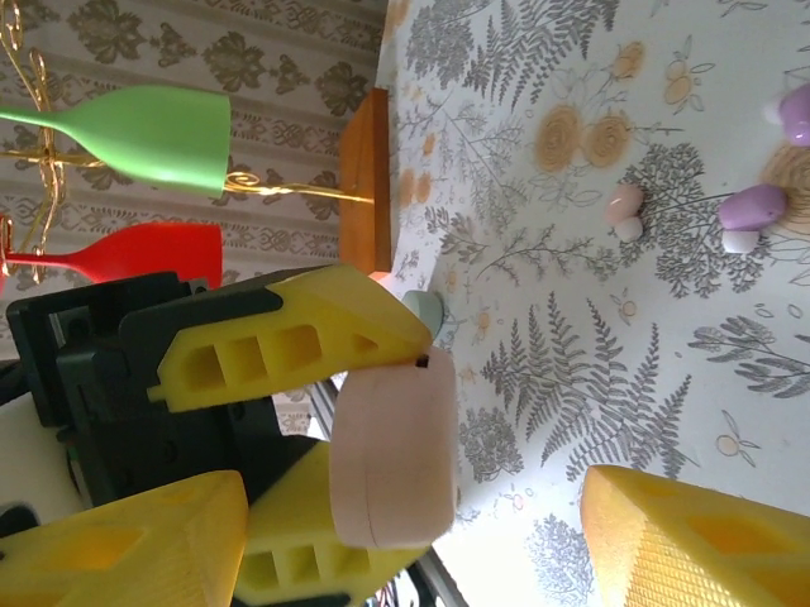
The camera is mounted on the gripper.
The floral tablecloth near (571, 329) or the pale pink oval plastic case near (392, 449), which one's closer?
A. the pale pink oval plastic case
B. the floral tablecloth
A.
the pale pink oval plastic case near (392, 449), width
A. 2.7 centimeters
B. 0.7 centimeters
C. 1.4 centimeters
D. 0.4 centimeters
A.
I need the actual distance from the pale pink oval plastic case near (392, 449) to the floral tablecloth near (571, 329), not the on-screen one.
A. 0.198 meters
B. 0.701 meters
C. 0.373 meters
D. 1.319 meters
A.
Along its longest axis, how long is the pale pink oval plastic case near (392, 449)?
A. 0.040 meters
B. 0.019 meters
A.
